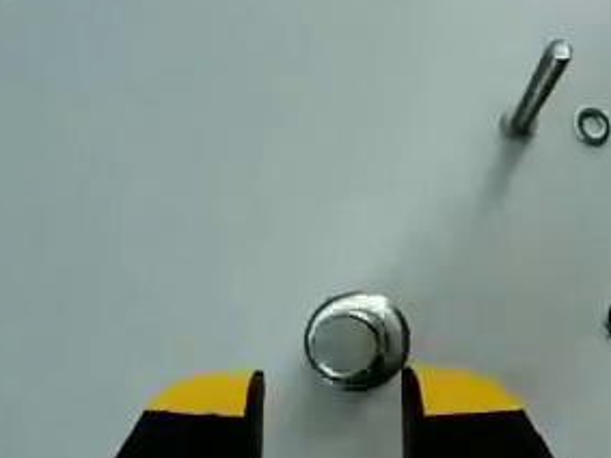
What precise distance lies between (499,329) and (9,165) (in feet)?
0.887

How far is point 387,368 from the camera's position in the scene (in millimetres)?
168

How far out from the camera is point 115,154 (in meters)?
0.216

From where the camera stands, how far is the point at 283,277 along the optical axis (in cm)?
18.9

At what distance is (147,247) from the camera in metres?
0.202

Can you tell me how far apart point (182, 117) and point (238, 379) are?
0.149m

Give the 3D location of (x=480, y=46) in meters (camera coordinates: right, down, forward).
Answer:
(0.085, -0.087, 0.196)

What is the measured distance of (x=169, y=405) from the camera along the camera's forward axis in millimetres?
91

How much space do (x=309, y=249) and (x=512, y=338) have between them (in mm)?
92

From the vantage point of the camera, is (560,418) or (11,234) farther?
(11,234)

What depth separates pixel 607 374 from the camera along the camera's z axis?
157mm

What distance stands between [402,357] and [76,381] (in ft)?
0.496

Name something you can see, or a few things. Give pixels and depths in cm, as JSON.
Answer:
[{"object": "bare upright threaded metal stud", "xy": [538, 89], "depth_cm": 14.8}, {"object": "white round table", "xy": [147, 76], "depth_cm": 22.3}]

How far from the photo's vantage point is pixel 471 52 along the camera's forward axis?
197mm

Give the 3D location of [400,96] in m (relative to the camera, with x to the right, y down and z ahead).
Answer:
(0.043, -0.060, 0.198)

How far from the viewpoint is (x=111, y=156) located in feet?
0.708

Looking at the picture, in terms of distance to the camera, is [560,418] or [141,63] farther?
[141,63]
